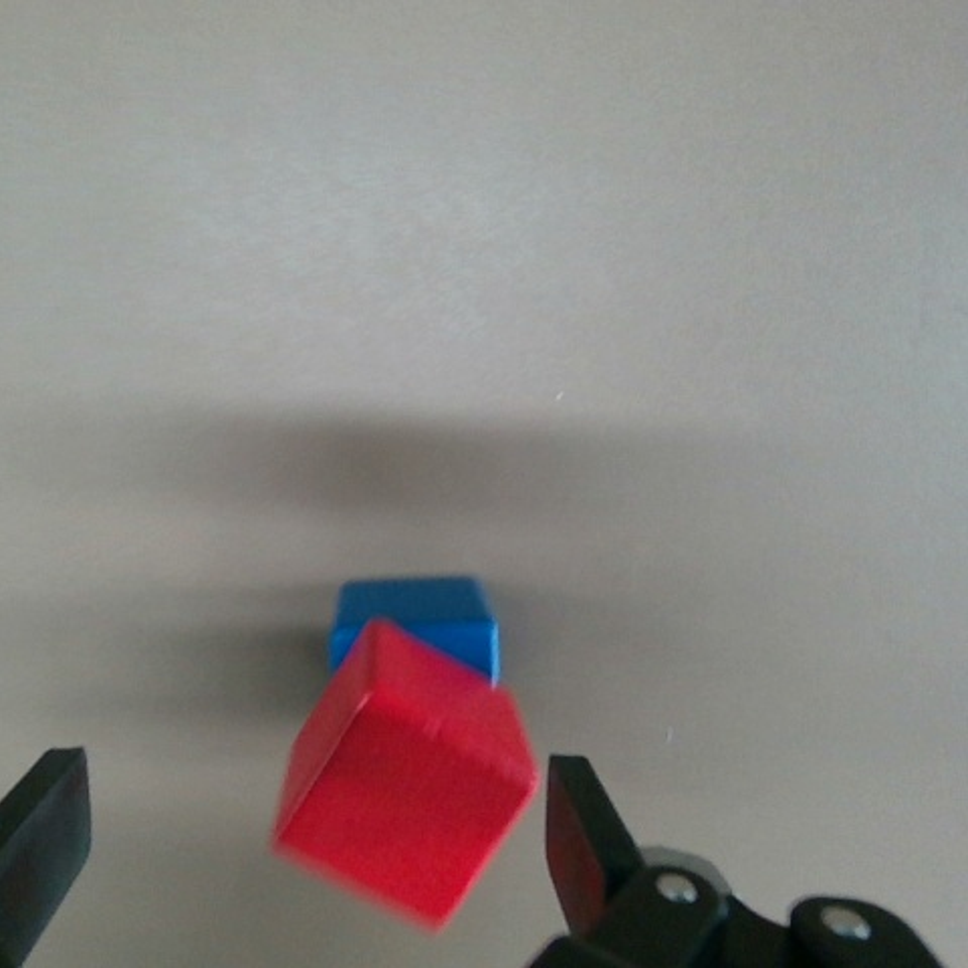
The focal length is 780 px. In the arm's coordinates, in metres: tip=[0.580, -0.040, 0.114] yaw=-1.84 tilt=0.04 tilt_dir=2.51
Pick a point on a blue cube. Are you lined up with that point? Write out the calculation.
Blue cube: pixel (416, 616)
Going straight down, the gripper lands at: (330, 727)
Offset right in the picture ≈ 0.023 m
Offset up in the picture ≈ 0.008 m
Picture right, in the arm's axes = (cos(yaw), sin(yaw)) = (cos(-1.84), sin(-1.84)) = (-0.266, -0.964)
Picture up, in the arm's axes = (-sin(yaw), cos(yaw)) = (0.964, -0.266)
Move = offset right × picture right + offset up × picture up = 0.023 × (-0.266, -0.964) + 0.008 × (0.964, -0.266) = (0.002, -0.024) m
Goal = tip + move = (0.580, -0.040) + (0.002, -0.024) = (0.582, -0.064) m
Distance to move = √(0.002² + (-0.024)²) = 0.024 m
Lined up (within 0.02 m)? 0.024 ≥ 0.02, so no
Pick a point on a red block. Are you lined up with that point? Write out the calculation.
Red block: pixel (410, 775)
Going straight down, the gripper lands at: (330, 727)
Offset right in the picture ≈ 0.018 m
Offset up in the picture ≈ -0.009 m
Picture right, in the arm's axes = (cos(yaw), sin(yaw)) = (cos(-1.84), sin(-1.84)) = (-0.266, -0.964)
Picture up, in the arm's axes = (-sin(yaw), cos(yaw)) = (0.964, -0.266)
Move = offset right × picture right + offset up × picture up = 0.018 × (-0.266, -0.964) + (-0.009) × (0.964, -0.266) = (-0.013, -0.015) m
Goal = tip + move = (0.580, -0.040) + (-0.013, -0.015) = (0.567, -0.055) m
Distance to move = √((-0.013)² + (-0.015)²) = 0.01985 m
Lined up (within 0.02 m)? 0.01985 < 0.02, so yes
